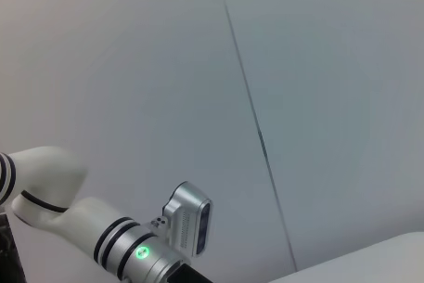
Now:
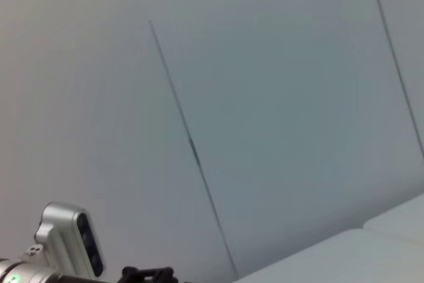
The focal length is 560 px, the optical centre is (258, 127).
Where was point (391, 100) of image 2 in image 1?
out of view
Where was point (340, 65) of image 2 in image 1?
[411, 67]
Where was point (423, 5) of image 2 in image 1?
out of view
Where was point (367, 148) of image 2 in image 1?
out of view
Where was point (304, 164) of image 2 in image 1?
[369, 164]
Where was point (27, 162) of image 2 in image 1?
[107, 143]
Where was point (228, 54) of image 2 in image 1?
[301, 50]
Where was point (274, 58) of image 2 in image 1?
[345, 57]
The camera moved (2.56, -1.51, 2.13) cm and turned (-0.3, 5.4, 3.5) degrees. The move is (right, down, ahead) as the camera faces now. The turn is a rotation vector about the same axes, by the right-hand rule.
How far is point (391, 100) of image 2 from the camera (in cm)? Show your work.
In image 1: out of view, so can't triangulate
Depth ~ 108.8 cm
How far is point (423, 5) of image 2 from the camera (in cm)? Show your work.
In image 1: out of view, so can't triangulate
Depth ~ 110.3 cm
